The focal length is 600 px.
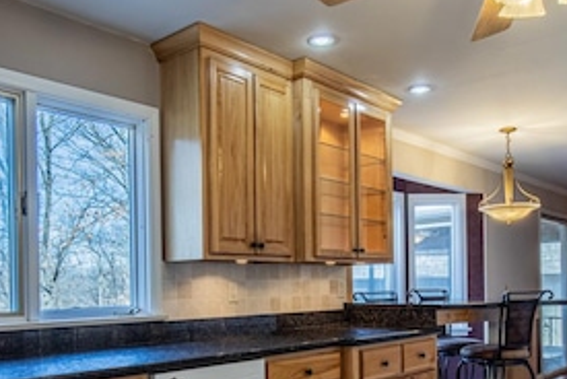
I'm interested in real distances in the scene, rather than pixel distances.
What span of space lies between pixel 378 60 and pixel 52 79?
1.74 m

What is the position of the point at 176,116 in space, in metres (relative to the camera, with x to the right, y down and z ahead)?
(-0.55, -0.35, 3.07)

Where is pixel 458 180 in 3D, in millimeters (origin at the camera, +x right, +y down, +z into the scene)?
(1619, -53, 5795)

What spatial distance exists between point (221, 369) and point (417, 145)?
11.0 feet

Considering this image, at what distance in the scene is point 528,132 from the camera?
5188mm

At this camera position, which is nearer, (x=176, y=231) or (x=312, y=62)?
(x=176, y=231)

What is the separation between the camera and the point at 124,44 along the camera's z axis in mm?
3032

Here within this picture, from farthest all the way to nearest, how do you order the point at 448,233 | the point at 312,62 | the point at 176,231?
the point at 448,233, the point at 312,62, the point at 176,231

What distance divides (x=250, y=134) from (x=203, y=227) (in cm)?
60

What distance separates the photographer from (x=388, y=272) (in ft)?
18.0

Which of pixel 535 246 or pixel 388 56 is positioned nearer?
pixel 388 56

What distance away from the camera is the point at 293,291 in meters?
3.73

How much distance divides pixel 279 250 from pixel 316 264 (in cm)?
71

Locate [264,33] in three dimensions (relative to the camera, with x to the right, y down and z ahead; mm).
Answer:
(-102, -748, 3114)

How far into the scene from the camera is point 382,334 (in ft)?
10.5

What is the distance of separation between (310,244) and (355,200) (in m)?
0.52

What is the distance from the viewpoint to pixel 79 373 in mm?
1892

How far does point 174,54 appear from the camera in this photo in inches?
122

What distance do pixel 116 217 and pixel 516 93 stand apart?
272 cm

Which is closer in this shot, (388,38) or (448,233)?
(388,38)

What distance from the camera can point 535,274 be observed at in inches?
271

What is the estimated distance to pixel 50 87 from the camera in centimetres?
267

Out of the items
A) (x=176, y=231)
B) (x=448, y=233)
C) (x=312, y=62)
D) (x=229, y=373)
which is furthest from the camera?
(x=448, y=233)
